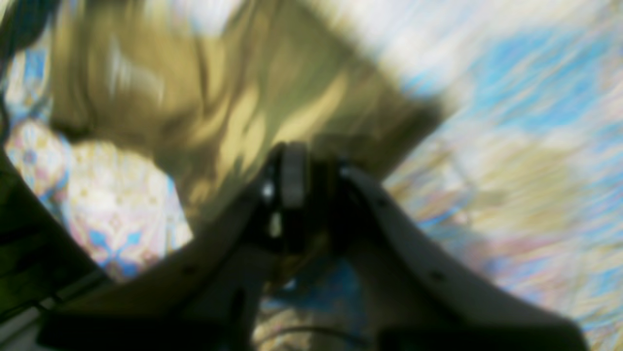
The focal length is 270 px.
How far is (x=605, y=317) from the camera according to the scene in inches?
9.33

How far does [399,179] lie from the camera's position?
22.6 cm

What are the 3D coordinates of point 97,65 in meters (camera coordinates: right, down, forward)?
(-0.190, -0.098, 0.234)

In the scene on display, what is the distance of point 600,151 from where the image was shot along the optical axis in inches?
8.77

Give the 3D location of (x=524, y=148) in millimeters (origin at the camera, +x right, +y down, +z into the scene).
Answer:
(181, -23, 226)

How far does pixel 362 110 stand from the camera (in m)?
0.21

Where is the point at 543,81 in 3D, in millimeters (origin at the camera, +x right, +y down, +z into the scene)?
(192, -78, 219)

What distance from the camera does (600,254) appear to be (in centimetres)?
23.2

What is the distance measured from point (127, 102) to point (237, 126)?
11.2cm

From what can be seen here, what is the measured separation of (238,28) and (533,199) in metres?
0.29

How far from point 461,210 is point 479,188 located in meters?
0.02

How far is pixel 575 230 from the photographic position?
0.758ft

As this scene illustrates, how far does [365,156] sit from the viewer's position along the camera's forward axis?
21.1cm

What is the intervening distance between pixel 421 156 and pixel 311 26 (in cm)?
14.2

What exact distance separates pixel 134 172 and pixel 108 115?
56 millimetres

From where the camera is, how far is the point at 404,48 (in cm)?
21.8

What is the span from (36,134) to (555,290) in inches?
19.50

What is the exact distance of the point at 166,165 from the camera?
0.24 meters
